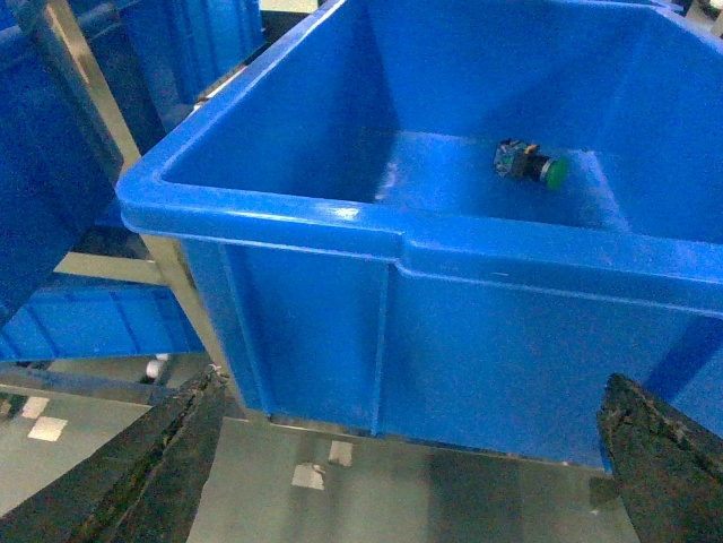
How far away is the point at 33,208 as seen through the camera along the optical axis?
0.351m

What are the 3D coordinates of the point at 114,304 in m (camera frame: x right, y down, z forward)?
(-0.417, 0.033, 0.732)

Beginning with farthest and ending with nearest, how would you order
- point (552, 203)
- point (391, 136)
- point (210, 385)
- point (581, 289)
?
point (391, 136)
point (552, 203)
point (581, 289)
point (210, 385)

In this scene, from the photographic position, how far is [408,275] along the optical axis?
0.526 feet

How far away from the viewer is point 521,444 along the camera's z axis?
10.08 inches

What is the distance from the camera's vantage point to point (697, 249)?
0.155 metres

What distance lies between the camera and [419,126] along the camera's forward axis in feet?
1.996

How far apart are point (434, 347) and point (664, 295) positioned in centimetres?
9.3

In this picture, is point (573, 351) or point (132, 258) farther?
point (132, 258)

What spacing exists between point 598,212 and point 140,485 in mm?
518

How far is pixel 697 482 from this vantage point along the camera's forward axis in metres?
0.073

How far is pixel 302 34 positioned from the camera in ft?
1.135

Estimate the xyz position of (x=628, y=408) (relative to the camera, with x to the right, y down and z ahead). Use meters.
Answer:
(0.051, 0.025, 0.090)

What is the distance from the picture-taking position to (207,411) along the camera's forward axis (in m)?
0.090

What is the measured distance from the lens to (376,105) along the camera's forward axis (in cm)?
59.5

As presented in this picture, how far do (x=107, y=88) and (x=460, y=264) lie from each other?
0.257 m

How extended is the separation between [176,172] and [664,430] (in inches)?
7.46

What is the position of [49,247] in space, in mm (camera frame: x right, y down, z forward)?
(-265, -31, 371)

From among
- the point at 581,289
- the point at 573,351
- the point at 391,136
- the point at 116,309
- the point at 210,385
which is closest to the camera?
the point at 210,385

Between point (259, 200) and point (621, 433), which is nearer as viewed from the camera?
point (621, 433)

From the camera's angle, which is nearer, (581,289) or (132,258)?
(581,289)

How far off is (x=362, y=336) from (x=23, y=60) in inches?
12.84

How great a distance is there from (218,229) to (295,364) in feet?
0.327
